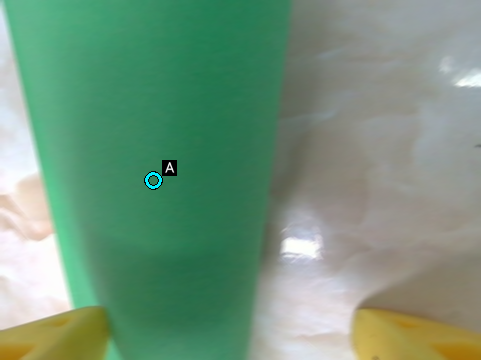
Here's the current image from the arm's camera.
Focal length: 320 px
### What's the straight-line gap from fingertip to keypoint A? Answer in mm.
49mm

